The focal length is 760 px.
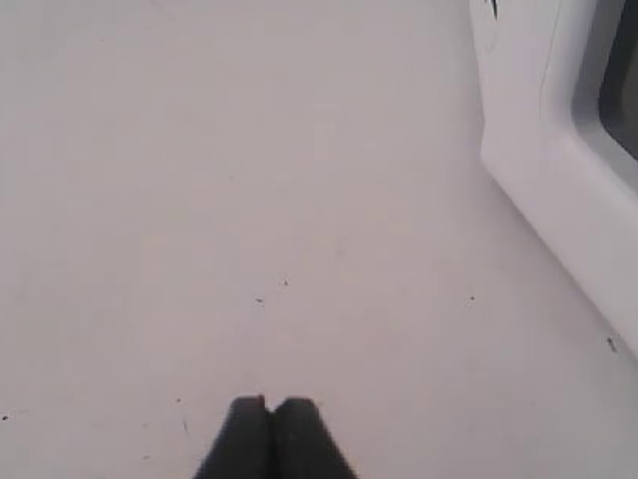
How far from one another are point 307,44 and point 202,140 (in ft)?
0.41

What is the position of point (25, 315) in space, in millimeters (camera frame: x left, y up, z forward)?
(121, -31, 306)

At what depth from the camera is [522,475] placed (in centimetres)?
25.8

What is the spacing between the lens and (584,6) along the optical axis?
27.9 centimetres

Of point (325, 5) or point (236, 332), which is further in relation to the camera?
point (325, 5)

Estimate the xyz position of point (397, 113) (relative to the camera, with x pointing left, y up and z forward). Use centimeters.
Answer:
(-4.3, 7.0, 43.3)

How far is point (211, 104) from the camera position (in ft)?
1.45

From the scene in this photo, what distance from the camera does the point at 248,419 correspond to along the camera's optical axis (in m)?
0.11

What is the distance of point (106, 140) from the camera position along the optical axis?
0.41m

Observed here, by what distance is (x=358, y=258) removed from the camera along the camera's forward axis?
340mm

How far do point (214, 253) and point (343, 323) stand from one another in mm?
70

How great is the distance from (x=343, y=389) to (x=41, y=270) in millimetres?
144

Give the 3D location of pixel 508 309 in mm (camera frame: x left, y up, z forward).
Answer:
(-77, -29, 319)

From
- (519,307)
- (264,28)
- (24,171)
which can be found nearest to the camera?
(519,307)

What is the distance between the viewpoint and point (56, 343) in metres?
0.29

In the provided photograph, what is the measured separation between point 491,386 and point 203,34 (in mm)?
325

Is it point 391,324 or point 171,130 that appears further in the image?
point 171,130

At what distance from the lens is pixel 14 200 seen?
366 mm

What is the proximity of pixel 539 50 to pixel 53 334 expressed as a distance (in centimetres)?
22.0

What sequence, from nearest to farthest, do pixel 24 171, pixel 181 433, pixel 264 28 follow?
pixel 181 433 → pixel 24 171 → pixel 264 28

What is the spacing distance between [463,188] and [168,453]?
199mm

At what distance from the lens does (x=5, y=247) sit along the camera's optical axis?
33.9 centimetres

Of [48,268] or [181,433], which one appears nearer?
[181,433]
